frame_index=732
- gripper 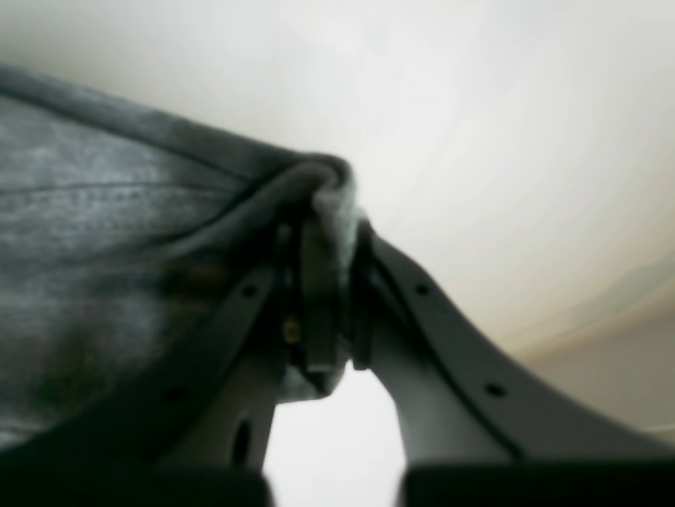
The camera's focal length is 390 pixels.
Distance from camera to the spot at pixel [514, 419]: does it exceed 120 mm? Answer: No.
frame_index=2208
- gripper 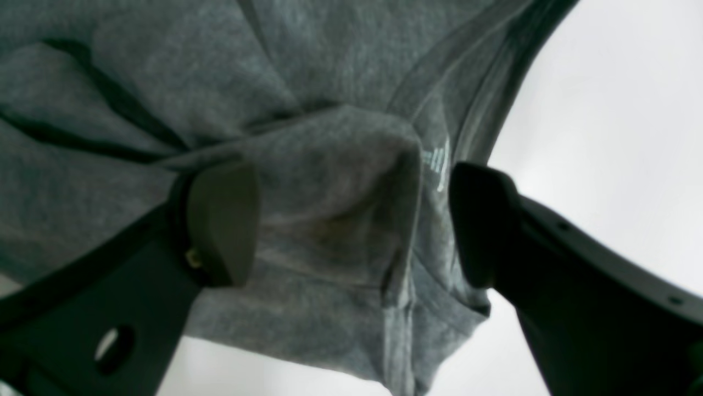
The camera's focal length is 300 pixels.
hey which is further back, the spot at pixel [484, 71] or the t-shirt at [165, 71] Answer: spot at pixel [484, 71]
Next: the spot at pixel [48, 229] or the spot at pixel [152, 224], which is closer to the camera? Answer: spot at pixel [152, 224]
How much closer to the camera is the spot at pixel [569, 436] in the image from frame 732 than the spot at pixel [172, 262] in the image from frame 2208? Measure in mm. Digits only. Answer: 22
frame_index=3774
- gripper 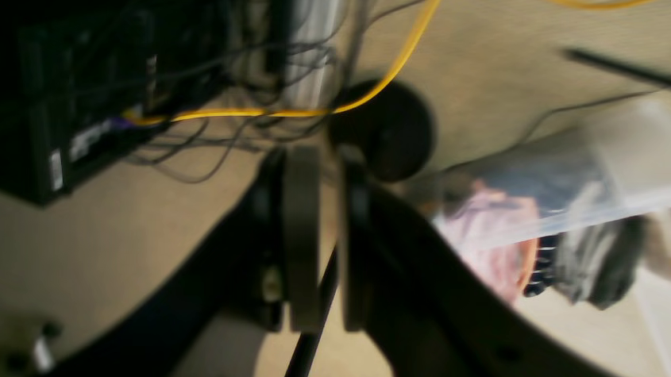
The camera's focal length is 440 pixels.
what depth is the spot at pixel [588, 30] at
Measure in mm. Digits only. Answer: 473
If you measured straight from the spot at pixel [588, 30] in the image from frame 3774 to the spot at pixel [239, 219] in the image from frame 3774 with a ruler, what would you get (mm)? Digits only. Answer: 511
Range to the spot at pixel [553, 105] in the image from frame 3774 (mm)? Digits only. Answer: 513
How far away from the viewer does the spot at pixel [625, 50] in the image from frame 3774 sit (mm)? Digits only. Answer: 474
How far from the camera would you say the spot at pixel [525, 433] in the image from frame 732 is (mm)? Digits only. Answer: 50
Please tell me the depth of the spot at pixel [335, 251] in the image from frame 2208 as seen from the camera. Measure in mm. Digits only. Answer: 135
